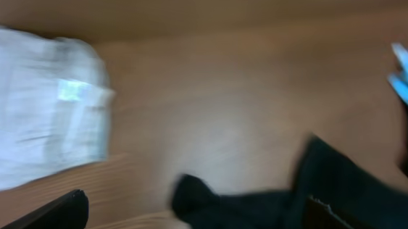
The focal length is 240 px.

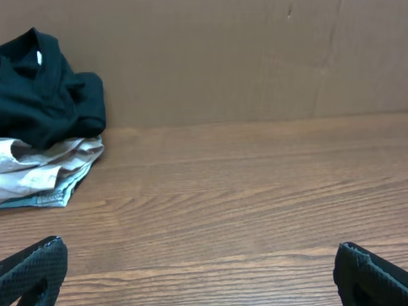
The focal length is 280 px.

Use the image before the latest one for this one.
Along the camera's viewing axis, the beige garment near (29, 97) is 39.3 cm out.
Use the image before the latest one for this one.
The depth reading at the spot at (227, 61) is 55.2 cm.
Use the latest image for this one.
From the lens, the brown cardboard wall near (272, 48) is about 56.7 cm away.
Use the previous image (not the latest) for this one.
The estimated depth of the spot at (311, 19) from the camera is 61.9 cm.
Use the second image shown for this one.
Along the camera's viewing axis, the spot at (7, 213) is 37.0 cm out.
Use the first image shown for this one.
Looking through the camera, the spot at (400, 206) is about 48.7 cm away.
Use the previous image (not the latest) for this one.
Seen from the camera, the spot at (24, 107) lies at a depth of 38.7 cm.
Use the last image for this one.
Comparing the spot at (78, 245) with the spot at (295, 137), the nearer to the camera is the spot at (78, 245).
